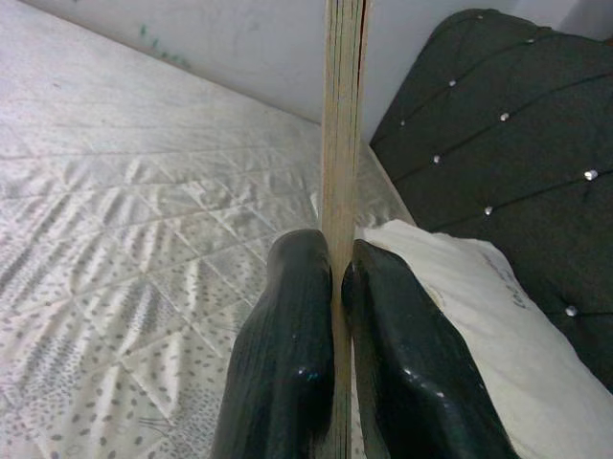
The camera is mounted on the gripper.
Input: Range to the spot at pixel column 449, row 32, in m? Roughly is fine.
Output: 1.17 meters
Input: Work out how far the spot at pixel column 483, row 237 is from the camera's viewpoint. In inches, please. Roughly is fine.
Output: 34 inches
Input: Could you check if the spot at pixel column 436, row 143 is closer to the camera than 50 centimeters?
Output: No
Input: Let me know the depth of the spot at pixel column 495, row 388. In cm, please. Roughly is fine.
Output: 46 centimeters
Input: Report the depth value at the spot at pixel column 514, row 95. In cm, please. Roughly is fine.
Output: 89 centimeters
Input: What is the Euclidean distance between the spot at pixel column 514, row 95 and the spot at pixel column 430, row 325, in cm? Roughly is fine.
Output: 99 centimeters
